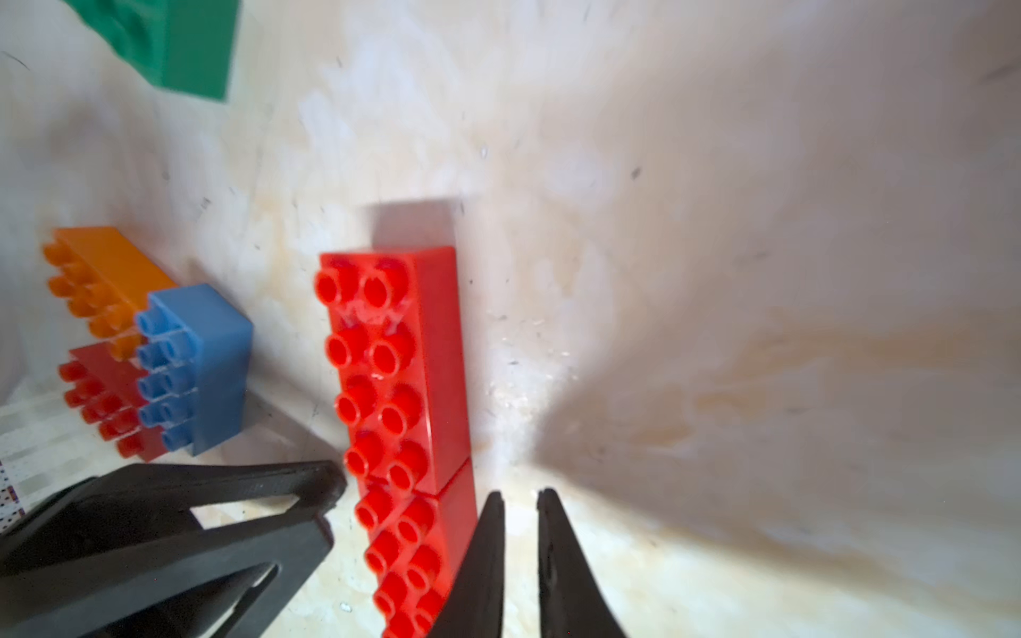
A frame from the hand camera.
Sweeping upward from the bottom border of the picture, would the green lego brick near (172, 38) be reached before the blue brick near (197, 353)?
No
Would the green lego brick near (172, 38) be on the right or left hand side of a person facing the camera head-on?
Right
